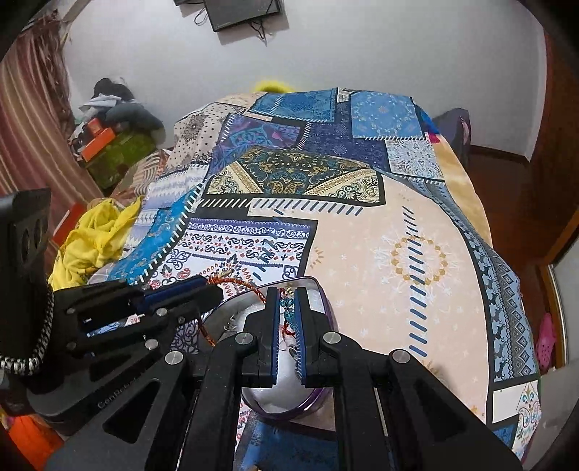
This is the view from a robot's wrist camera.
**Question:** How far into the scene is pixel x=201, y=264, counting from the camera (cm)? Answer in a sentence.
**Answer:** The depth of pixel x=201, y=264 is 24.6 cm.

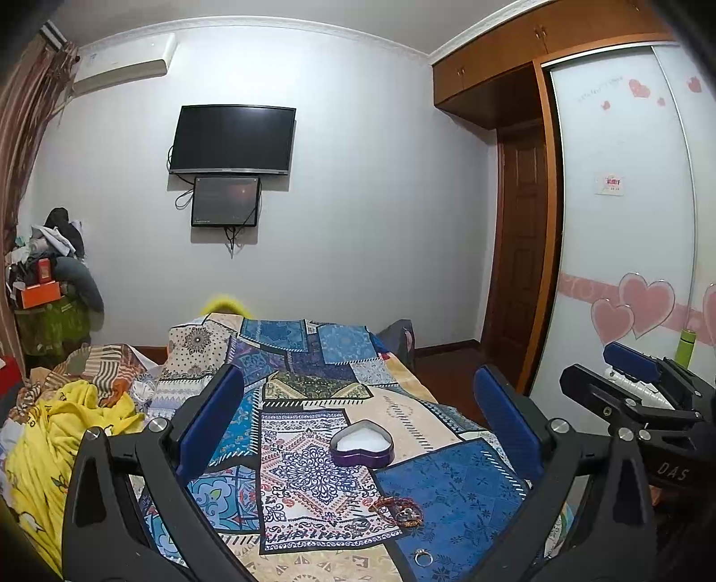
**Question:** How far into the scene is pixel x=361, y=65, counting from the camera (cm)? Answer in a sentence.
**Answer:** The depth of pixel x=361, y=65 is 152.6 cm.

